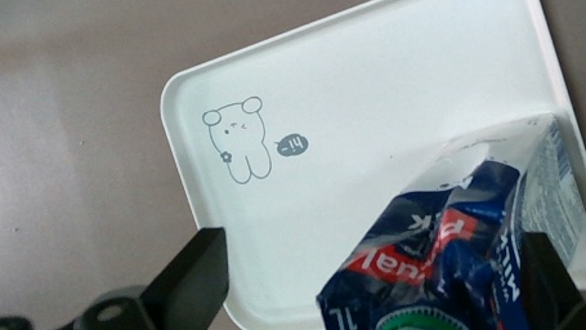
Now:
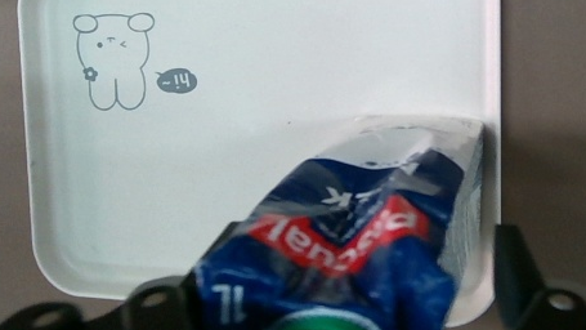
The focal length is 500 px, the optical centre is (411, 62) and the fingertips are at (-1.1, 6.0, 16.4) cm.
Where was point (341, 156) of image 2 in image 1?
[421, 186]
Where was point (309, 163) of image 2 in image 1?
[396, 199]
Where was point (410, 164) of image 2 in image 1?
[466, 179]
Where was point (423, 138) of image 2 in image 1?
[482, 152]
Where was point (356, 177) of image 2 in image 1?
[433, 200]
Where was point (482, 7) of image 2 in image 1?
[526, 11]
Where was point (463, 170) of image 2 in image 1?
[518, 170]
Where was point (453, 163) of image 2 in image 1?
[508, 166]
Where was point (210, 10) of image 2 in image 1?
[301, 80]
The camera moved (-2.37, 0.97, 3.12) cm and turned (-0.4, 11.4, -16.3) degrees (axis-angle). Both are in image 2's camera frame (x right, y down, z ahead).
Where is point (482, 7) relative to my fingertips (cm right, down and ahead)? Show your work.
Same point in image 1: (526, 11)
Lens distortion: small
With the camera's turn undone = (526, 11) rotated by (0.4, -11.4, 16.3) degrees = (436, 29)
Disparity in x = 436 - 482 = -46 px
Pixels from centre = 436 - 411 = 25 px
Depth = (focal length * move right - pixels from centre * move ahead) / disparity = (500 * (-2.37) - 25 * 3.12) / (-46) = (-1185 - 78) / (-46) = -1263 / (-46) = 27.5 cm
Right of the camera = (x - centre x) * depth / focal length = (482 - 411) * 27.5 / 500 = 3.9 cm
Down from the camera = (y - centre y) * depth / focal length = (7 - 62) * 27.5 / 500 = -3.0 cm
Offset = (right, down, depth) - fingertips = (3.9, -3.0, 27.5) - (-1.1, 6.0, 16.4) = (5.0, -9.0, 11.1) cm
If I closed now, would that point be between the fingertips? no
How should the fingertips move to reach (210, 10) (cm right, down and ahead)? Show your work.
Same point in image 1: (301, 80)
Lens distortion: small
With the camera's turn undone = (301, 80) rotated by (0.4, -11.4, 16.3) degrees = (192, 29)
Disparity in y = 29 - 10 = 19 px
Pixels from centre = 29 - 62 = -33 px
Depth = (focal length * move down - pixels from centre * move ahead) / disparity = (500 * 0.97 - (-33) * 3.12) / 19 = (485 - (-102.96)) / 19 = 587.96 / 19 = 30.9 cm
Right of the camera = (x - centre x) * depth / focal length = (210 - 411) * 30.9 / 500 = -12.4 cm
Down from the camera = (y - centre y) * depth / focal length = (10 - 62) * 30.9 / 500 = -3.2 cm
Offset = (right, down, depth) - fingertips = (-12.4, -3.2, 30.9) - (-1.1, 6.0, 16.4) = (-11.3, -9.2, 14.5) cm
If I closed now, would that point be between the fingertips? no
